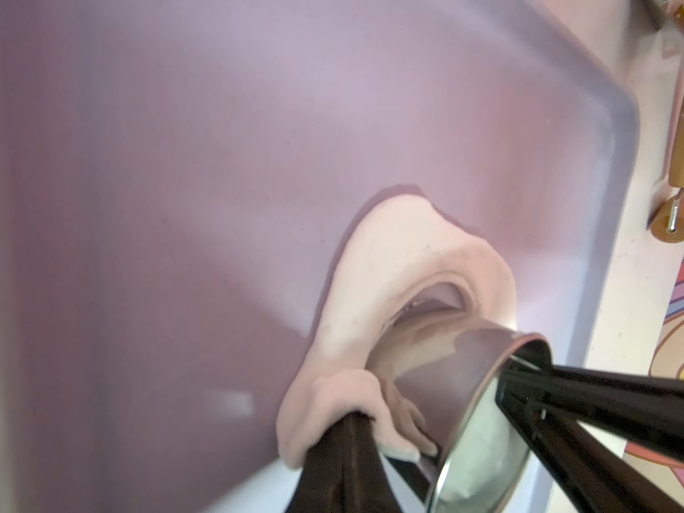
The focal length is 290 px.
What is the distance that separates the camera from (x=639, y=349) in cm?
36.0

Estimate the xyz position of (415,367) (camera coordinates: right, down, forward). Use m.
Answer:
(0.024, 0.034, 0.095)

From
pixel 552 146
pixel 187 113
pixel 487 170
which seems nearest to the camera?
pixel 187 113

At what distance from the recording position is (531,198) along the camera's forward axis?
140 millimetres

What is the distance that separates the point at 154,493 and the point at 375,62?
12.2cm

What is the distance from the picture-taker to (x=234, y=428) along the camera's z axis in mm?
81

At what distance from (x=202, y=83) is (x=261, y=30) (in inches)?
0.69

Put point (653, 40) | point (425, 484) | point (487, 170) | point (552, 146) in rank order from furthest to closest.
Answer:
point (653, 40)
point (552, 146)
point (487, 170)
point (425, 484)

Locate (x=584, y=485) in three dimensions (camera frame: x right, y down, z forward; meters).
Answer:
(0.081, 0.071, 0.098)

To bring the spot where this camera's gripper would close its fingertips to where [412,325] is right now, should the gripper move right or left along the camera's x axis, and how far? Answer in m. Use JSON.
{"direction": "right", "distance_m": 0.027}

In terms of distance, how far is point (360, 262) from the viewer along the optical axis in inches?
3.59

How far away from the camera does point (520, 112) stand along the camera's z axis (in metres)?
0.12

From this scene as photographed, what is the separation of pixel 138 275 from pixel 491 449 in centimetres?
13.4

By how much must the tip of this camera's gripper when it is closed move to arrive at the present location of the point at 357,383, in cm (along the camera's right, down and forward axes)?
(0.6, -1.3, -0.9)

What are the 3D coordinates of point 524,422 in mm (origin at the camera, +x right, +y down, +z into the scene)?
(69, 59, 111)

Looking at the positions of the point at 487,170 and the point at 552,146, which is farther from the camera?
the point at 552,146

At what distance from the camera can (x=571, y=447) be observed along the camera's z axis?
106 mm

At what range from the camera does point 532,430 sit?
0.11 metres

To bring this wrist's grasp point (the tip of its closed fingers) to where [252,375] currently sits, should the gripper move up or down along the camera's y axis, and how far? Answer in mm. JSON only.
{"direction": "up", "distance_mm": 18}

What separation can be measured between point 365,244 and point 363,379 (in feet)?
0.13

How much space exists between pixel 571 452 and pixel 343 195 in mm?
119

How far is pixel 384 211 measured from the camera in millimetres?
92

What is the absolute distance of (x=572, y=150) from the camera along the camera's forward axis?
154mm

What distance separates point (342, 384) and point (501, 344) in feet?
0.16

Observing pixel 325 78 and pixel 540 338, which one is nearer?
pixel 325 78

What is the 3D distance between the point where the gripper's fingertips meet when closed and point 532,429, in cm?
7.5
